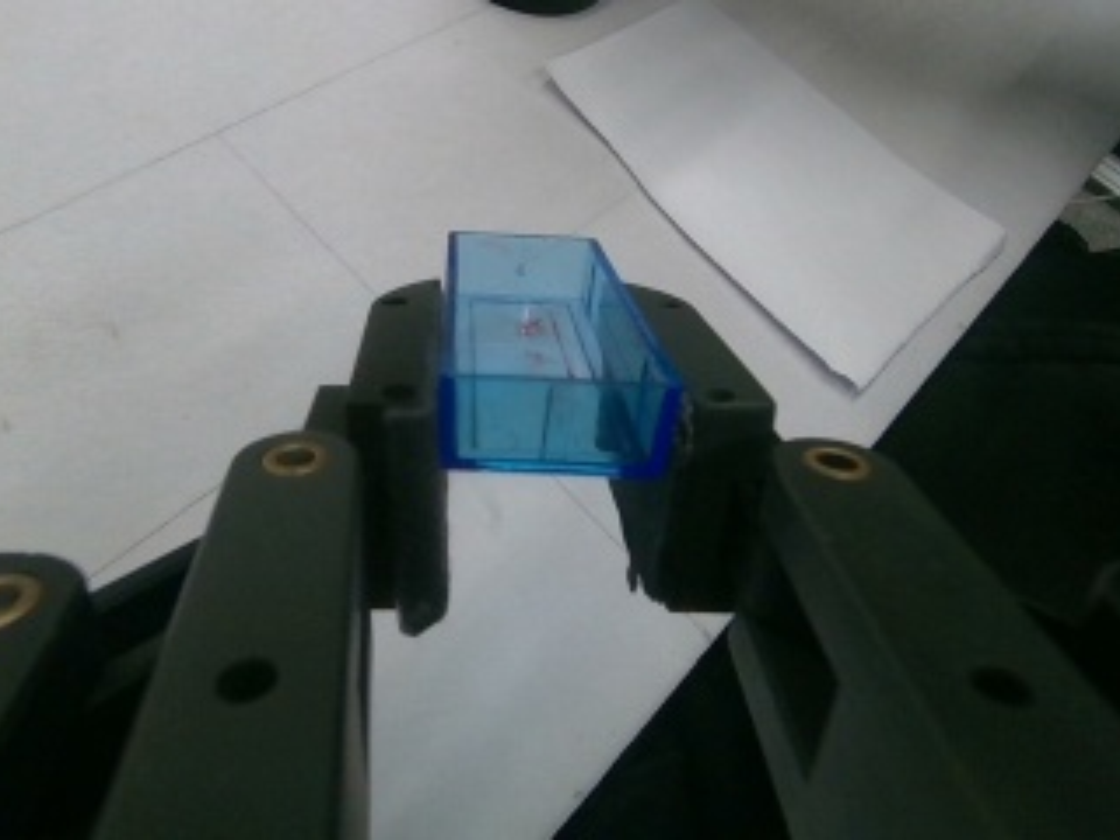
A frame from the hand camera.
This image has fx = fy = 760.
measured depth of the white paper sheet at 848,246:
10.1 inches
